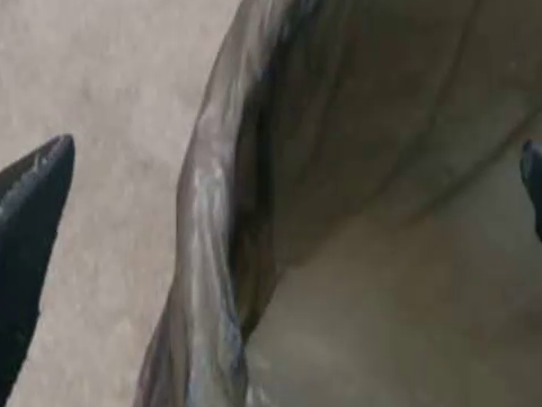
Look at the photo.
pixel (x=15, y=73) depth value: 358 millimetres
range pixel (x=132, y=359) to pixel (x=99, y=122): 125 millimetres
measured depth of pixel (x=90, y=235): 337 millimetres
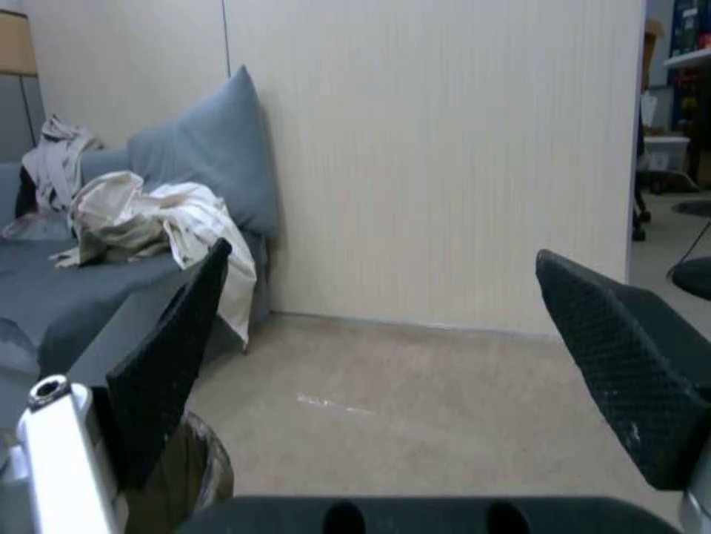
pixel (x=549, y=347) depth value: 1013 millimetres
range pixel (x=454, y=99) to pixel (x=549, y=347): 592 millimetres
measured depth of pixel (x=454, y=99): 1040 millimetres
